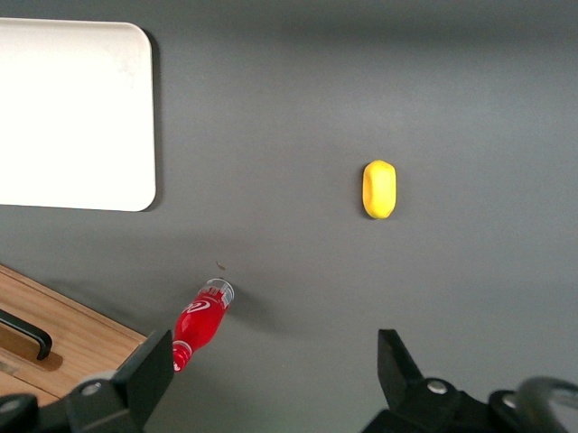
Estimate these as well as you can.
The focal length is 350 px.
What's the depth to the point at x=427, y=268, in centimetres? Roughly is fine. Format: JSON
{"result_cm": 54}
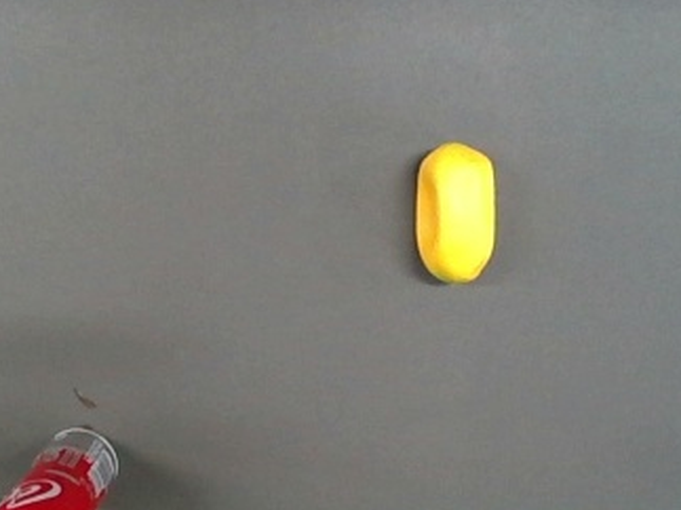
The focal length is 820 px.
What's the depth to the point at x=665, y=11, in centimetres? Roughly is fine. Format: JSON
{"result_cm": 51}
